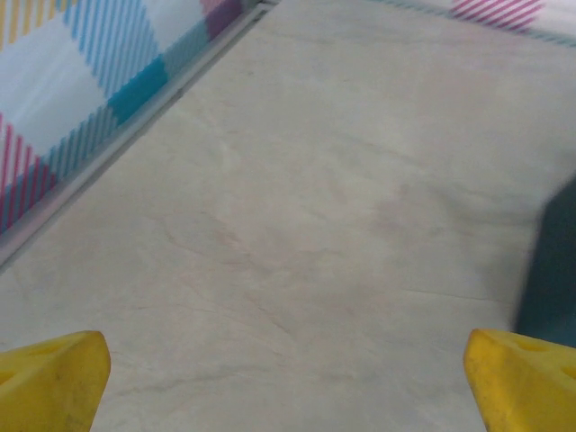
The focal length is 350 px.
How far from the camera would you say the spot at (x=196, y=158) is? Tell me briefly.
Estimated at 0.296 m.
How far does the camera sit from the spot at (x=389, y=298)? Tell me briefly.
Roughly 0.226 m.
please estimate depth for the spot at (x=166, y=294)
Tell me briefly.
About 0.232 m from the camera.
